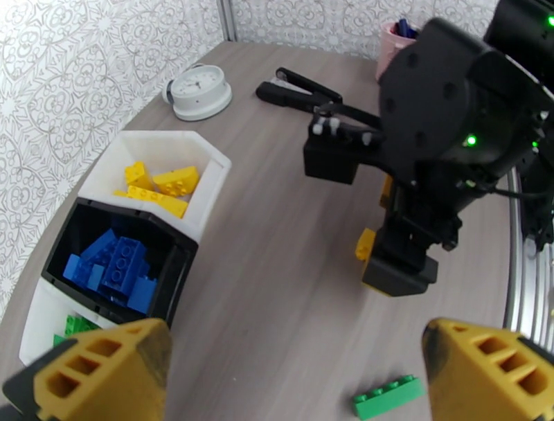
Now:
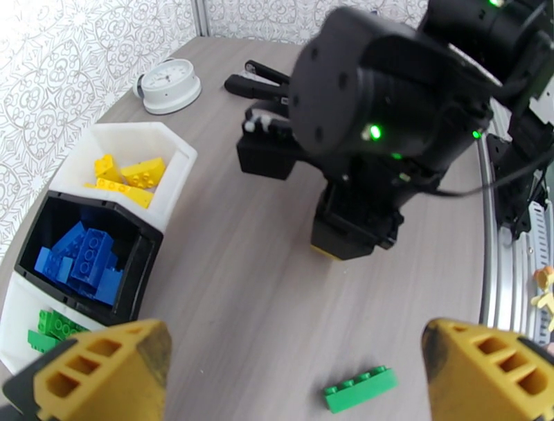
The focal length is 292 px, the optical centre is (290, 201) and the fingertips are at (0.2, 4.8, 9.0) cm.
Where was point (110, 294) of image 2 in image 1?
[143, 303]
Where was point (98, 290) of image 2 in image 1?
[131, 298]
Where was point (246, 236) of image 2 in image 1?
[281, 247]
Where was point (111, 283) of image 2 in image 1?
[144, 292]
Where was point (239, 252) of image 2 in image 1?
[274, 263]
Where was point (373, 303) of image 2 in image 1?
[404, 314]
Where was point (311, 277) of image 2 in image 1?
[346, 287]
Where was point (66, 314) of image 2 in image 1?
[97, 322]
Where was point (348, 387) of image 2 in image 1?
[377, 396]
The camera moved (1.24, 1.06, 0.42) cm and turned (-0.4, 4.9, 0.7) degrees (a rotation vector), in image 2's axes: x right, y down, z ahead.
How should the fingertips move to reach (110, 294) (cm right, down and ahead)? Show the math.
Match in image 1: (143, 303)
Lens distortion: too large to triangulate
Depth ≈ 24.5 cm
Right of the camera ≈ -18.9 cm
Down from the camera ≈ 9.8 cm
Offset = (right, down, depth) − fingertips = (-18.9, 9.8, 24.5) − (0.2, 4.8, 9.0) = (-19.1, 5.0, 15.5) cm
Between the fingers? no
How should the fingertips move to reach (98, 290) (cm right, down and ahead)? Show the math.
Match in image 1: (131, 298)
Lens distortion: too large to triangulate
Depth ≈ 24.5 cm
Right of the camera ≈ -20.7 cm
Down from the camera ≈ 9.6 cm
Offset = (right, down, depth) − fingertips = (-20.7, 9.6, 24.5) − (0.2, 4.8, 9.0) = (-20.9, 4.8, 15.5) cm
Between the fingers? no
